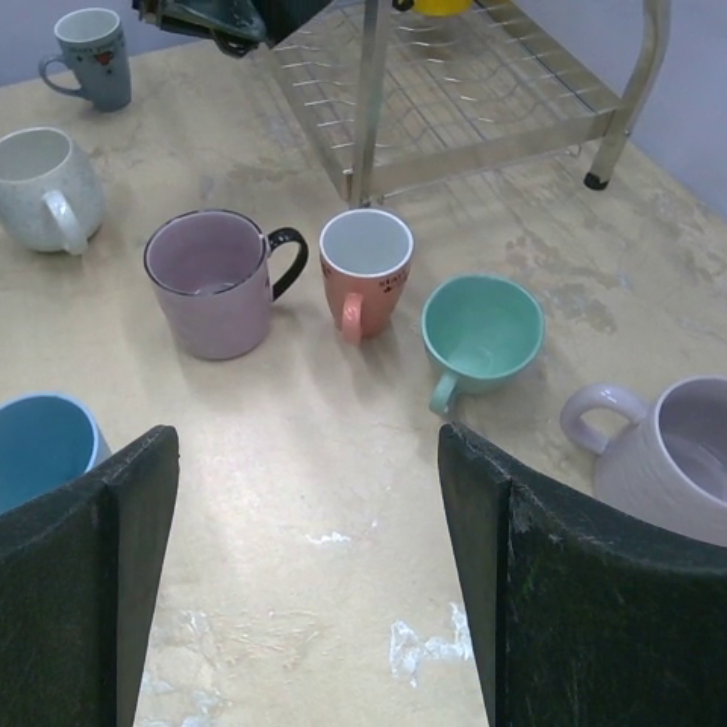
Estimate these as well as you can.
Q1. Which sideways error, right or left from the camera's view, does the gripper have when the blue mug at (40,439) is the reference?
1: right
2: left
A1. 1: right

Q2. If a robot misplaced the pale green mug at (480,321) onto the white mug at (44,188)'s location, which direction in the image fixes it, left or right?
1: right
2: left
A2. 1: right

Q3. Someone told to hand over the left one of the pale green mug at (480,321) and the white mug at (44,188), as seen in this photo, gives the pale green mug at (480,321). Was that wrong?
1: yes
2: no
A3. 1: yes

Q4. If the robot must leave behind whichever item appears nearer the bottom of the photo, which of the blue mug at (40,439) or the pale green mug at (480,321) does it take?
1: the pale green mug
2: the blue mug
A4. 1: the pale green mug

